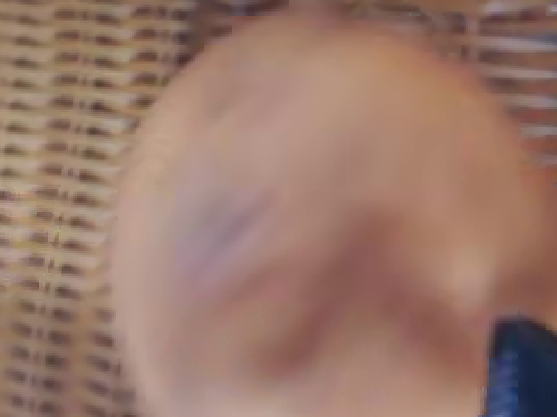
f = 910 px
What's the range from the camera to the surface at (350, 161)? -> 136 mm
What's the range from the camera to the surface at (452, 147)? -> 137 mm
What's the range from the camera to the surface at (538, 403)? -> 107 mm
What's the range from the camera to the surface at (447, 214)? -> 135 mm
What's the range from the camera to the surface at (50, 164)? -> 205 mm
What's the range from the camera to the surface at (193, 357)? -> 141 mm
